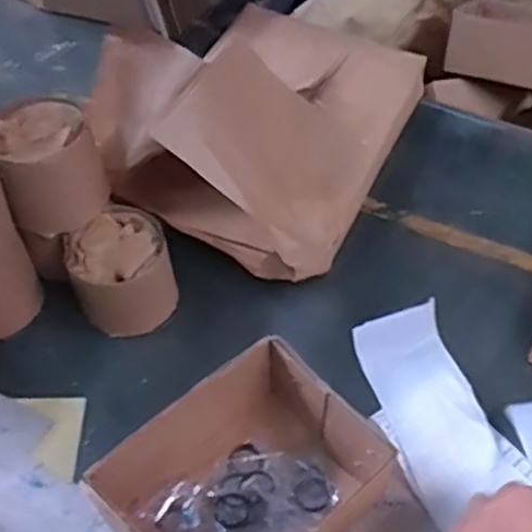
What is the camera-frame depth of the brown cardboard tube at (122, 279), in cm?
70.8
